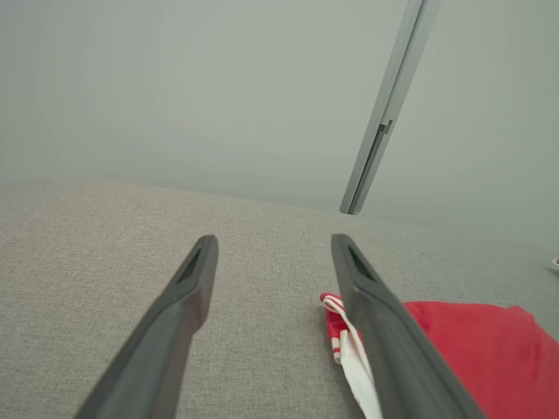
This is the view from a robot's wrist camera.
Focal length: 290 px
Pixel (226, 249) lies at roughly 32.2 cm from the camera.
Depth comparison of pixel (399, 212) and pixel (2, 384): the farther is pixel (399, 212).
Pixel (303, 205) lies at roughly 80.8 cm from the camera.
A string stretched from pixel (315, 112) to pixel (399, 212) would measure 39.2 cm.
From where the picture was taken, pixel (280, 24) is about 61.6 cm away.
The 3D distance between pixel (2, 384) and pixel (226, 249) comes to 20.5 cm.
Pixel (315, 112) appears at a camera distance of 70.4 cm.
